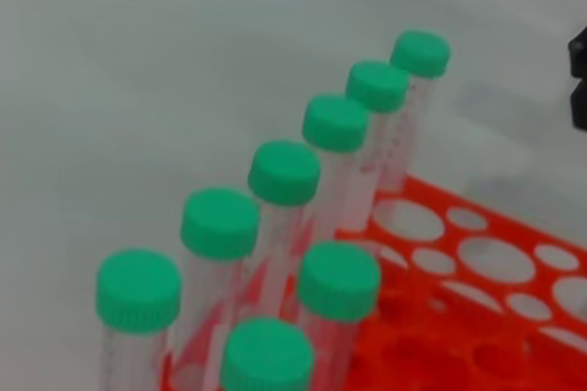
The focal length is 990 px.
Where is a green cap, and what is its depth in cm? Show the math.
Location: (269, 359)
Endpoints: (223, 357), (309, 374)
Size in the image = sqrt((309 - 223)^2 + (374 - 357)^2) = 88 px
Actual size ≈ 2.0 cm
Distance from the camera = focal length * actual size / size in the image = 990 * 2.0 / 88 = 22.5 cm
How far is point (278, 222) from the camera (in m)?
0.300
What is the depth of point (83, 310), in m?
0.405
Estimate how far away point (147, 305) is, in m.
0.238
